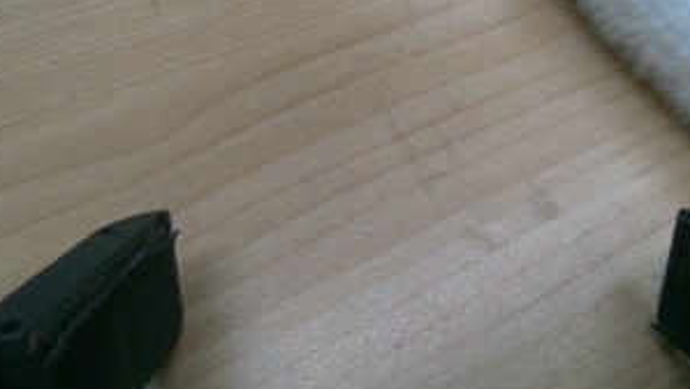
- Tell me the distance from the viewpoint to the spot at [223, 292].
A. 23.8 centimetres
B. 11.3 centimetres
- B
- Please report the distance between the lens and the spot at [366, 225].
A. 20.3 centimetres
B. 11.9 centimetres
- B
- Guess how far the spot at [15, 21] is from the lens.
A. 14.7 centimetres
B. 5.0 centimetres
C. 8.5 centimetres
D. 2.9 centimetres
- A
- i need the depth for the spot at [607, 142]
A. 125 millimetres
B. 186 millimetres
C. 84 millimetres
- A
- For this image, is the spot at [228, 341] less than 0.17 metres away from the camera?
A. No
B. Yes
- B
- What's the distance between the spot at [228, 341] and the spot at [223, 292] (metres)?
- 0.011 metres
